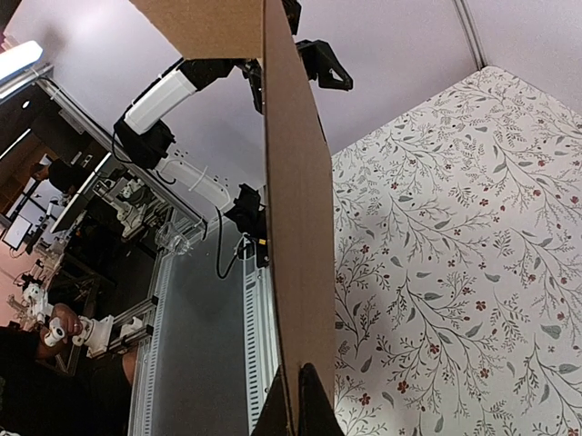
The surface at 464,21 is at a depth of 645 mm.
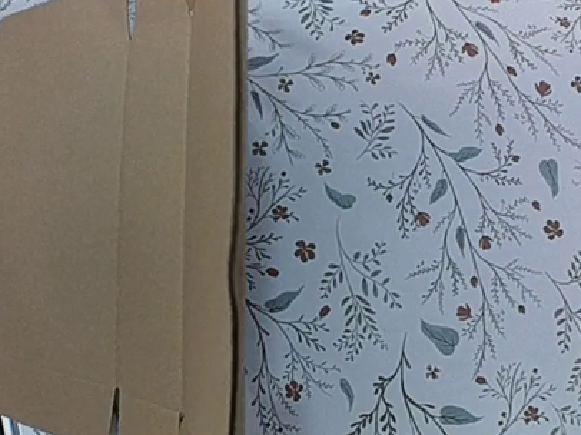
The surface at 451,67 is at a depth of 401 mm.
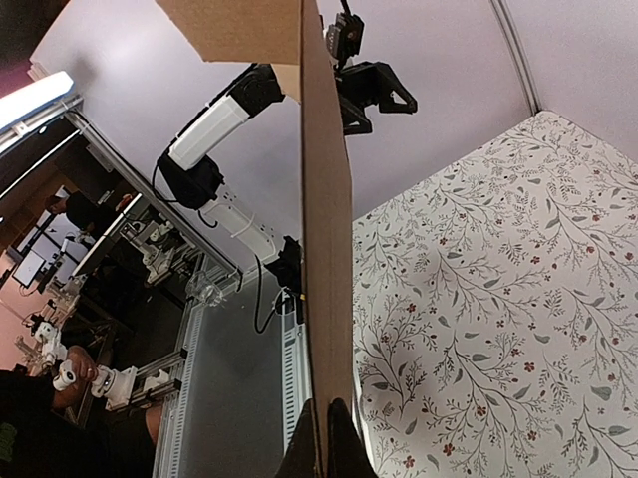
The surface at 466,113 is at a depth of 798 mm.
